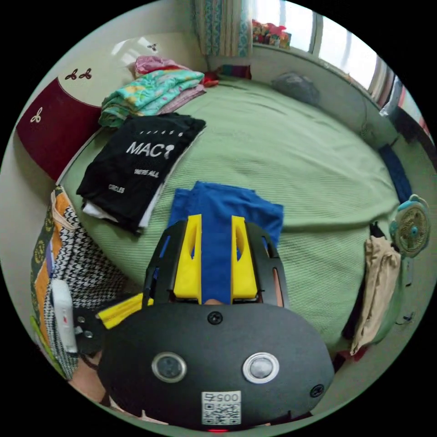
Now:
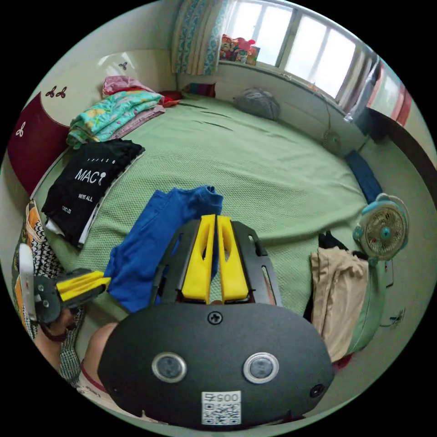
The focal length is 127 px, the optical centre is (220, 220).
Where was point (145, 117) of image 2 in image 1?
[189, 96]
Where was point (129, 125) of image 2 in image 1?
[174, 102]
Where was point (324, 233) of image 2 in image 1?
[373, 224]
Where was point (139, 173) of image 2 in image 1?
[209, 149]
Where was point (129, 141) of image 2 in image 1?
[188, 116]
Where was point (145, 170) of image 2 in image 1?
[217, 146]
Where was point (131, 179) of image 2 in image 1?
[200, 155]
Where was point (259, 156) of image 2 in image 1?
[317, 143]
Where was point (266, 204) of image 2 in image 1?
[332, 191]
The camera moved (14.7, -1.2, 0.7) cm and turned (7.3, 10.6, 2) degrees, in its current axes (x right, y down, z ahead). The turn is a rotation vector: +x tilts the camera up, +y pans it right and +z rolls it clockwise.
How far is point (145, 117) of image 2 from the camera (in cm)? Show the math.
In image 1: (189, 96)
Lens distortion: too large to triangulate
Estimated depth ≈ 51.0 cm
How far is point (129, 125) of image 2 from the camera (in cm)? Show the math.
In image 1: (174, 102)
Lens distortion: too large to triangulate
Estimated depth ≈ 44.5 cm
